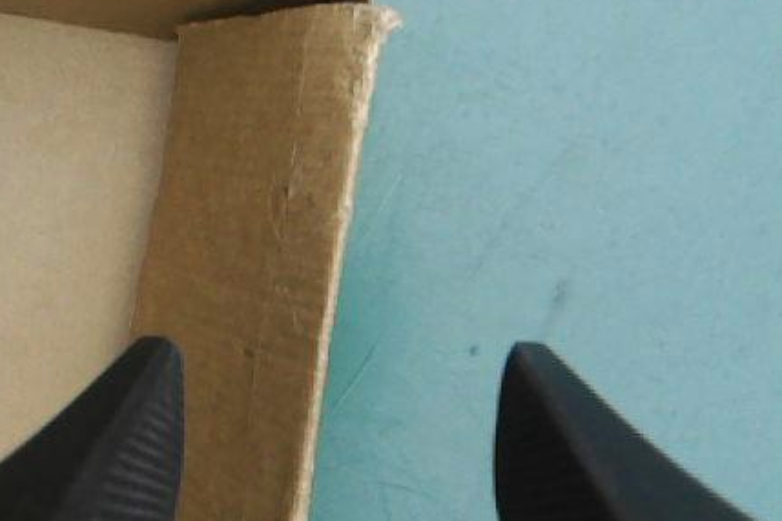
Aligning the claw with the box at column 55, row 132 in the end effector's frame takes 10 cm to the left and 3 cm down.
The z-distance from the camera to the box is 31 cm.
